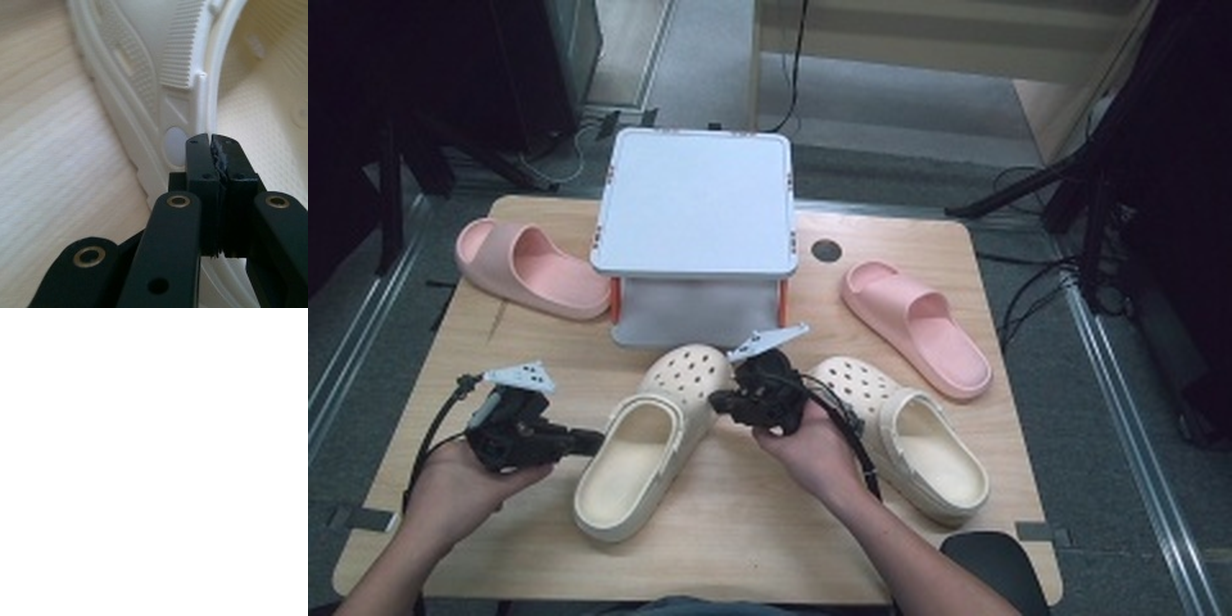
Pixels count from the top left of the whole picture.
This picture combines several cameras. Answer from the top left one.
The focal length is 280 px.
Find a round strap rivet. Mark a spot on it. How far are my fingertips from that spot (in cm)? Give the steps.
Where the fingertips would meet: at (207, 158), depth ~ 11.2 cm
Round strap rivet: at (176, 143), depth ~ 12.7 cm
Forward = object depth - fingertip depth = 12.7 - 11.2 = 1.5 cm
Right of the fingertips ~ -1.3 cm
Down from the fingertips ~ -0.7 cm
Total distance = sqrt(forward**2 + right**2 + down**2) = sqrt(1.5**2 + (-1.3)**2 + (-0.7)**2) = 2.1 cm
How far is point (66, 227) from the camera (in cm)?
13.8
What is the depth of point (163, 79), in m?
0.122
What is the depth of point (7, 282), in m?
0.122
